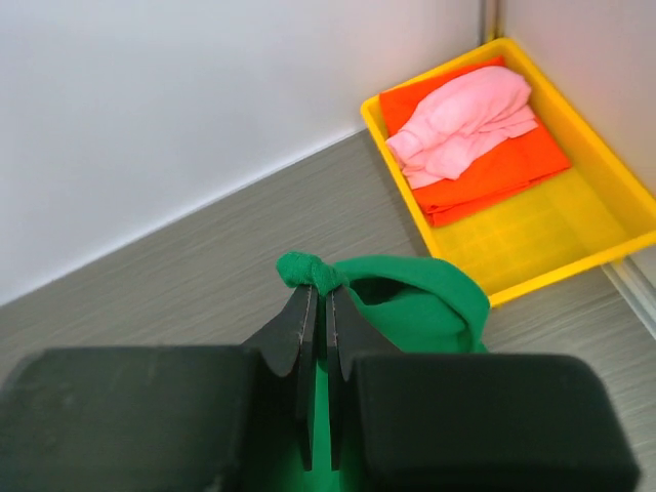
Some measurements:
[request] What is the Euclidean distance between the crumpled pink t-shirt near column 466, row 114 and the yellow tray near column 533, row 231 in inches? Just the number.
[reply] 7.3
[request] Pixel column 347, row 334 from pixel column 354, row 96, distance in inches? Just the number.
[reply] 24.1
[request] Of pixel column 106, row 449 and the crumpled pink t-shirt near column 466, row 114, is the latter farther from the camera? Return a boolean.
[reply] True
